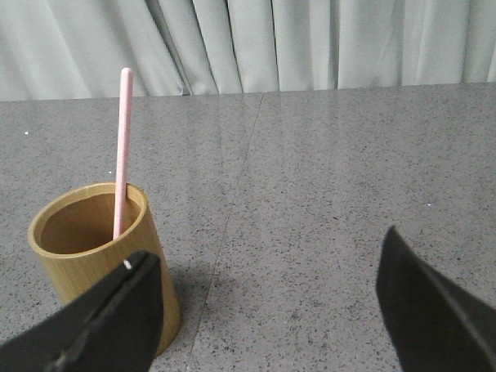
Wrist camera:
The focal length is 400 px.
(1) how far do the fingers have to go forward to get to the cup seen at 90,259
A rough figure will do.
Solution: 12 centimetres.
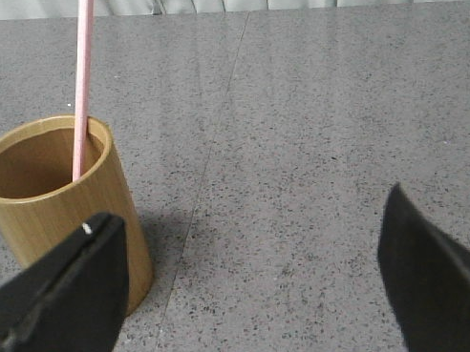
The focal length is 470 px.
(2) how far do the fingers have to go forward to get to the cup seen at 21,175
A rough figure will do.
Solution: 18 centimetres.
